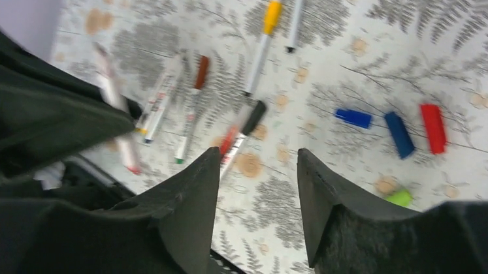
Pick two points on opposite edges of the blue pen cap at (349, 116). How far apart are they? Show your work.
True size: about 3.3 cm
Edges: (335, 113), (370, 122)
Size in pixels = sqrt((370 - 335)^2 + (122 - 113)^2) = 36 px
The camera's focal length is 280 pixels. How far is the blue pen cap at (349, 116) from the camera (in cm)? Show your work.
Depth = focal length * true size / size in pixels = 280 * 3.3 / 36 = 25.7 cm
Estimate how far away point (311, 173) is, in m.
0.10
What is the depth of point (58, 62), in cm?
54.6
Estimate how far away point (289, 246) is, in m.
0.29
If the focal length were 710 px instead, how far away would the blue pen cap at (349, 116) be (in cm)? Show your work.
Depth = focal length * true size / size in pixels = 710 * 3.3 / 36 = 65.1 cm
